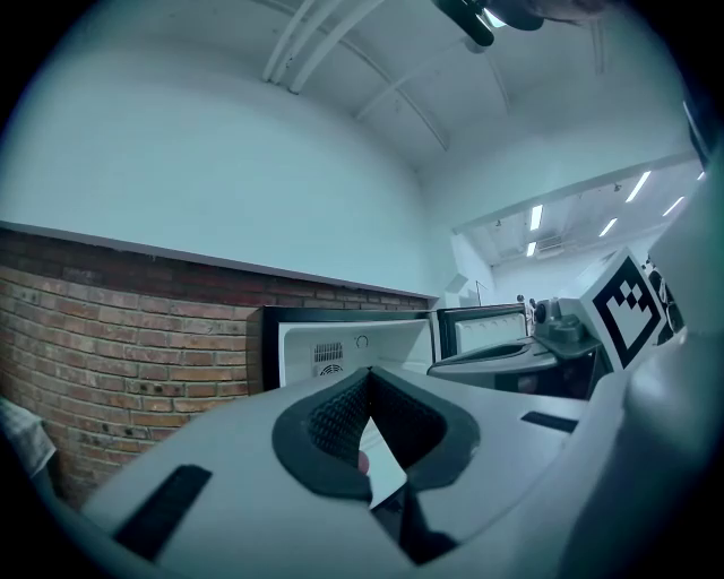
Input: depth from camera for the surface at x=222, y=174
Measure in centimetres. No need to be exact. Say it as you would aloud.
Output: fifty centimetres
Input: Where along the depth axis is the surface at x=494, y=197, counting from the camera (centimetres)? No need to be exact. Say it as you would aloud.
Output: one hundred thirty-two centimetres
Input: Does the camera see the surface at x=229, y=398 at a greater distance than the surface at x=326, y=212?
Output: no
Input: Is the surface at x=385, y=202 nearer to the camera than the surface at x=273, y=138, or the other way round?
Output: the surface at x=273, y=138
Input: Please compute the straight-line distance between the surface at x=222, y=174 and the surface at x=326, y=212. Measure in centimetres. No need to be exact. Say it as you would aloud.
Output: fifty-two centimetres
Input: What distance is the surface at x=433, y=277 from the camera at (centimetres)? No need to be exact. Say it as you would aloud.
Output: one hundred sixty-three centimetres
